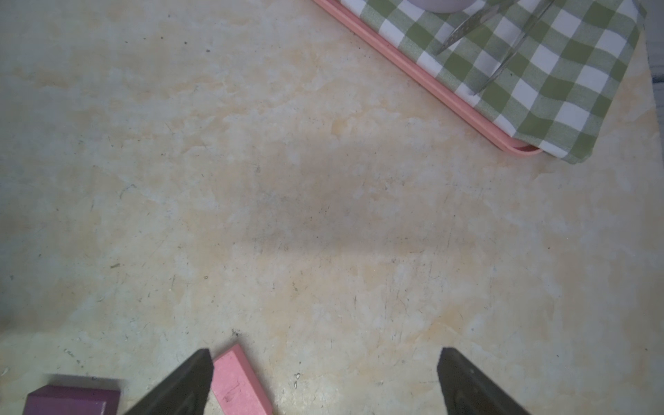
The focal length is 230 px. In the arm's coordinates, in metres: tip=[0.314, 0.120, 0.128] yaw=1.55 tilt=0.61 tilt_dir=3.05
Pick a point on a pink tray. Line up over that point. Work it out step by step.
Pink tray: at (503, 141)
Where the gripper would land: (323, 297)
Offset right in the picture ~ 0.172 m
Offset up in the picture ~ 0.138 m
Picture right, in the arm's axes = (cos(yaw), sin(yaw)) = (cos(1.55), sin(1.55)) = (0.021, 1.000)
Picture up, in the arm's axes = (-sin(yaw), cos(yaw)) = (-1.000, 0.021)
Move = offset right * picture right + offset up * picture up = 0.172 * (0.021, 1.000) + 0.138 * (-1.000, 0.021) = (-0.134, 0.175) m
Target = tip + move = (0.314, 0.120) + (-0.134, 0.175) = (0.180, 0.295) m
Distance to move = sqrt((-0.134)**2 + 0.175**2) = 0.220 m
Already lined up (within 0.02 m)? 0.220 >= 0.02, so no
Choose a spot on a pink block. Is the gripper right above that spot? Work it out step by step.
Pink block: at (236, 386)
Where the gripper would land: (323, 297)
Offset right in the picture ~ -0.068 m
Offset up in the picture ~ -0.061 m
Picture right, in the arm's axes = (cos(yaw), sin(yaw)) = (cos(1.55), sin(1.55)) = (0.021, 1.000)
Picture up, in the arm's axes = (-sin(yaw), cos(yaw)) = (-1.000, 0.021)
Move = offset right * picture right + offset up * picture up = -0.068 * (0.021, 1.000) + (-0.061) * (-1.000, 0.021) = (0.060, -0.069) m
Target = tip + move = (0.314, 0.120) + (0.060, -0.069) = (0.374, 0.051) m
Distance to move = sqrt(0.060**2 + (-0.069)**2) = 0.091 m
Lined up (within 0.02 m)? 0.091 >= 0.02, so no
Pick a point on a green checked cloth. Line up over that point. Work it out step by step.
Green checked cloth: at (547, 100)
Where the gripper would land: (323, 297)
Offset right in the picture ~ 0.218 m
Offset up in the picture ~ 0.179 m
Picture right, in the arm's axes = (cos(yaw), sin(yaw)) = (cos(1.55), sin(1.55)) = (0.021, 1.000)
Picture up, in the arm's axes = (-sin(yaw), cos(yaw)) = (-1.000, 0.021)
Move = offset right * picture right + offset up * picture up = 0.218 * (0.021, 1.000) + 0.179 * (-1.000, 0.021) = (-0.174, 0.222) m
Target = tip + move = (0.314, 0.120) + (-0.174, 0.222) = (0.140, 0.342) m
Distance to move = sqrt((-0.174)**2 + 0.222**2) = 0.282 m
Already lined up (within 0.02 m)? 0.282 >= 0.02, so no
